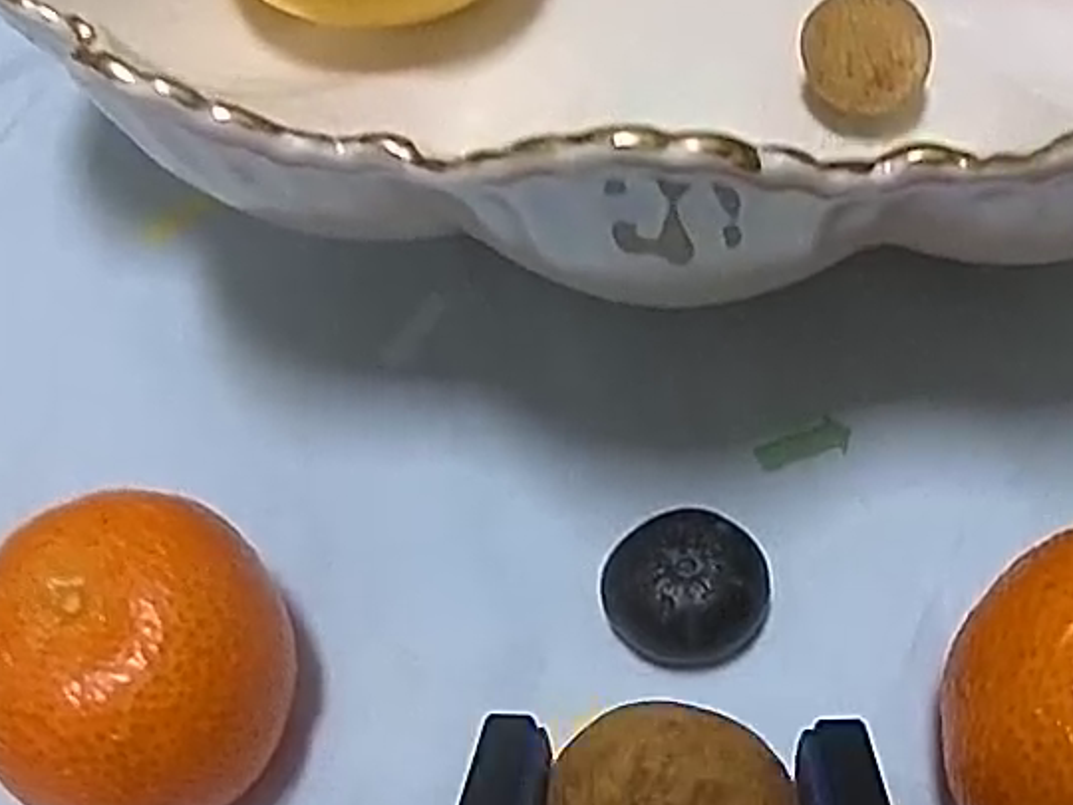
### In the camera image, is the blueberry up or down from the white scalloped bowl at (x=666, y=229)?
down

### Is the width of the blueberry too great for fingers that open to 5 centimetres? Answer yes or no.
no

